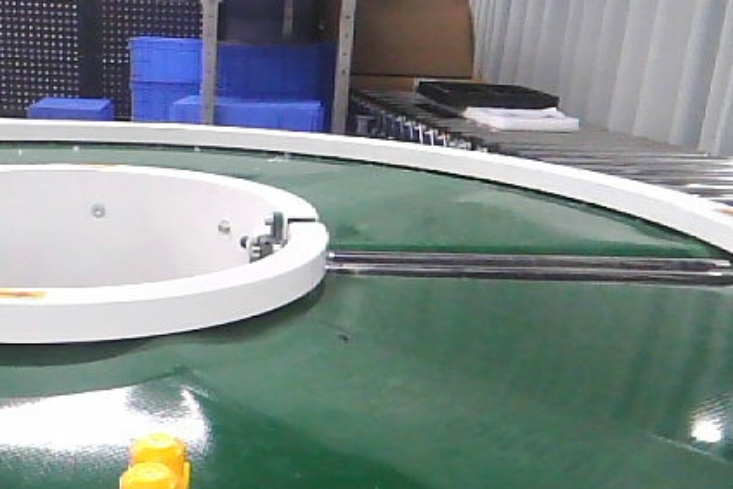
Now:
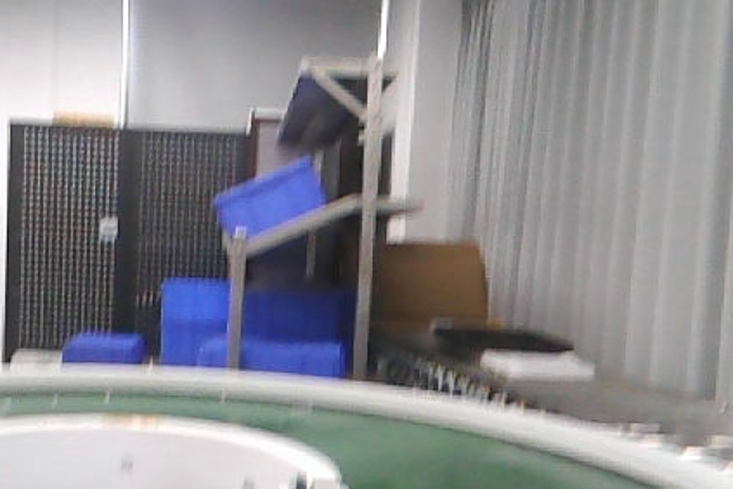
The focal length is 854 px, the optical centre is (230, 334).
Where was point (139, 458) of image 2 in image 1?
[111, 205]
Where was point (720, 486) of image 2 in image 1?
[702, 213]
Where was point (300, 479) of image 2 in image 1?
[276, 219]
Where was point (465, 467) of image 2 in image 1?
[443, 207]
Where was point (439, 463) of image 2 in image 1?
[417, 204]
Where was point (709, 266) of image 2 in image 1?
[708, 7]
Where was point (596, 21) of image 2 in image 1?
out of view
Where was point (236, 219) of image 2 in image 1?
out of view
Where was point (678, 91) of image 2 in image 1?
out of view
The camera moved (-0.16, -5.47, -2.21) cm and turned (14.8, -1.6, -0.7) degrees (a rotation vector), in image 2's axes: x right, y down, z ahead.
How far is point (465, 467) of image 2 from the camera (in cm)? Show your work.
Match in image 1: (443, 207)
Lens distortion: small
Corrected for the turn = (443, 207) rotated by (-14.8, 1.6, 0.7) degrees = (468, 432)
Shift in y = 432 - 467 = -35 px
Pixels from centre = 432 - 334 = 98 px
Depth = (focal length × move down - pixels from centre × move ahead) / shift = (854 × (-5.47) - 98 × (-2.21)) / (-35) = (-4671.38 - (-216.58)) / (-35) = -4454.8 / (-35) = 127.3 cm
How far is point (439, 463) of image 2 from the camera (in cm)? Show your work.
Match in image 1: (417, 204)
Lens distortion: small
Corrected for the turn = (417, 204) rotated by (-14.8, 1.6, 0.7) degrees = (441, 428)
Shift in y = 428 - 463 = -35 px
Pixels from centre = 428 - 334 = 94 px
Depth = (focal length × move down - pixels from centre × move ahead) / shift = (854 × (-5.47) - 94 × (-2.21)) / (-35) = (-4671.38 - (-207.74)) / (-35) = -4463.64 / (-35) = 127.5 cm
